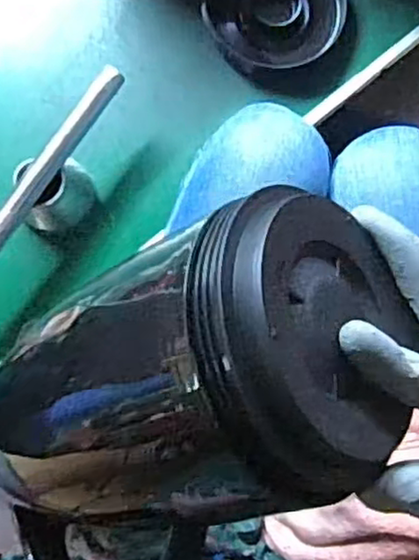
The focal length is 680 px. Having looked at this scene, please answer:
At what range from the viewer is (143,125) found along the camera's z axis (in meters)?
0.596

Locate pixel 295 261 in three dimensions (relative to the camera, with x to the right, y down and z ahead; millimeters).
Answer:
(34, -7, 259)

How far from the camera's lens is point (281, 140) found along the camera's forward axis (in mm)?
462

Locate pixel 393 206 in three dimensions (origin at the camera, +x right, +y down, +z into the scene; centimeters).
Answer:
(12.7, -5.1, 45.4)

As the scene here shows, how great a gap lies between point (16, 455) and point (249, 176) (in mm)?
221

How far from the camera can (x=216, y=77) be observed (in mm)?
593

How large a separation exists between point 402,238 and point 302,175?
0.173 metres

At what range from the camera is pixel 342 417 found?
0.252m

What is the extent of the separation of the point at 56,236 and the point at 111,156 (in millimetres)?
81

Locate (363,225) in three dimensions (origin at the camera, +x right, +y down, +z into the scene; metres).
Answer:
(0.070, -0.025, 0.303)

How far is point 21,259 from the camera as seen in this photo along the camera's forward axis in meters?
0.585

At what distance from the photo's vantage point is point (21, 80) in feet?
1.972

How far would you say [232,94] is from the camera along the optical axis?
0.594 m

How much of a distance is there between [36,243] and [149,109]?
14.7 centimetres

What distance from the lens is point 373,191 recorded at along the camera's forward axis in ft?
1.513

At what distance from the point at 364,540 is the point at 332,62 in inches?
15.32

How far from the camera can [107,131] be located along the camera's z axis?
58.8 cm
